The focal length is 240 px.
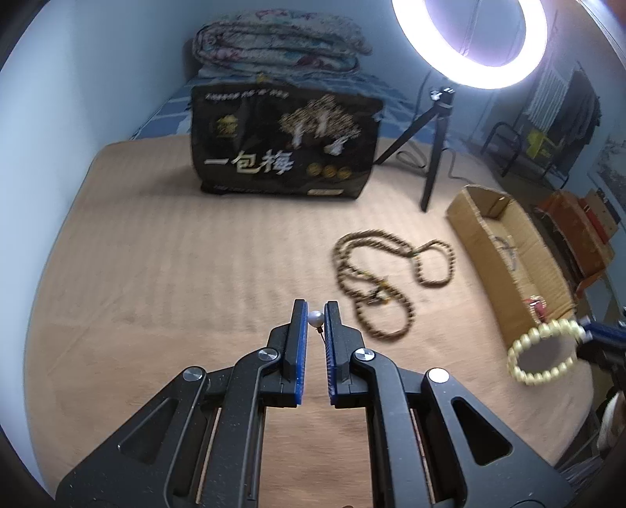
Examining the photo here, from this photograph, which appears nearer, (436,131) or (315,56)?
(436,131)

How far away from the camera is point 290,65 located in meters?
0.789

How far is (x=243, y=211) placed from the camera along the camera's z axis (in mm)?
295

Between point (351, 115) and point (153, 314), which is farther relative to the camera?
point (351, 115)

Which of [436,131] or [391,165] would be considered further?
[391,165]

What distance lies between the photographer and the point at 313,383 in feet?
0.609

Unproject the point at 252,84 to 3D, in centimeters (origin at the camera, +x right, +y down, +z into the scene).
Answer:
(-6.9, -18.1, 21.9)

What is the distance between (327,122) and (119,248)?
0.299 meters

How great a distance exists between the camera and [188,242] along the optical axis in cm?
25.2

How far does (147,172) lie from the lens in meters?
0.313

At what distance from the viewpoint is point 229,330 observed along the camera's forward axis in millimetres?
202

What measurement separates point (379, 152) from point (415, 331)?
0.363 m

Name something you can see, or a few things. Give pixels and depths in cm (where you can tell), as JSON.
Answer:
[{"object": "ring light", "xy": [470, 43]}, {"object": "small white pearl bead", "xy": [315, 319], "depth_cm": 11.9}, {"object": "black printed bag", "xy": [286, 145], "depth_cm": 27.7}, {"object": "black tripod", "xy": [436, 151], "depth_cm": 32.2}, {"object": "folded quilt", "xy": [274, 43], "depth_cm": 69.3}, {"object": "long brown bead necklace", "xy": [376, 274]}]

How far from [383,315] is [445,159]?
48.1 cm

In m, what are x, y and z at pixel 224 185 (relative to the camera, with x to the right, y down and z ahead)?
(-0.120, -0.082, 0.299)

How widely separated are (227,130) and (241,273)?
0.556ft

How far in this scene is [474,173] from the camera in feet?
1.686

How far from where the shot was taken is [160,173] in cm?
31.6
